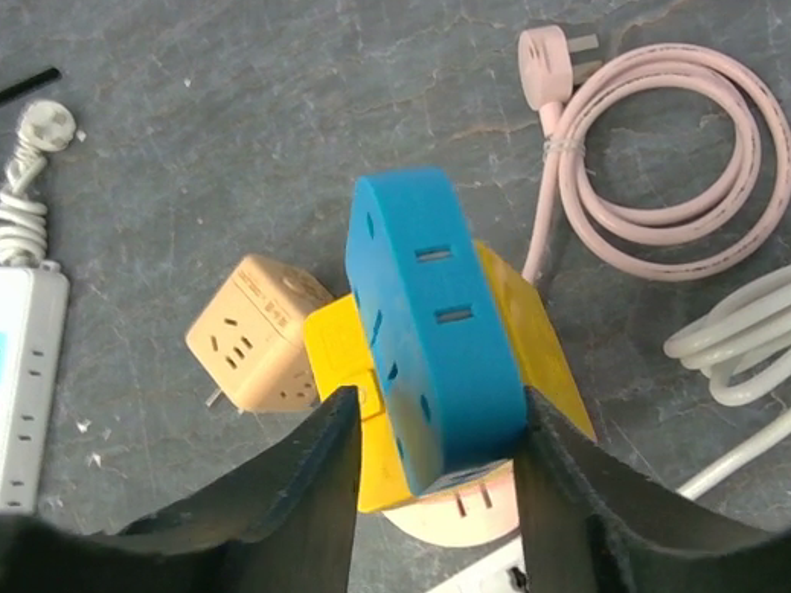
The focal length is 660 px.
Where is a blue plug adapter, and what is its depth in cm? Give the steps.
Location: (425, 305)
Edge pixels: (389, 172), (476, 474)
Apparent span = √((476 - 389)² + (474 - 172)²) = 314 px
Real span ≈ 6.2 cm
Depth = focal length · real span / apparent span = 660 · 6.2 / 314 = 13.0 cm
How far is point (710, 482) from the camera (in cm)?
26.3
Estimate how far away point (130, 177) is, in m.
0.44
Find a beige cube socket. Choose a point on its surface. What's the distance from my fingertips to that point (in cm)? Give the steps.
Where the fingertips would meet: pixel (436, 398), depth ≈ 15.0 cm
Beige cube socket: pixel (246, 330), depth ≈ 31.0 cm
Forward = object depth - fingertip depth = 31.0 - 15.0 = 16.0 cm
Right of the fingertips ≈ -9.1 cm
Down from the fingertips ≈ -1.4 cm
Straight-line distance = √(forward² + right² + down²) = √(16.0² + (-9.1)² + (-1.4)²) = 18.5 cm
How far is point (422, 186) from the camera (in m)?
0.13
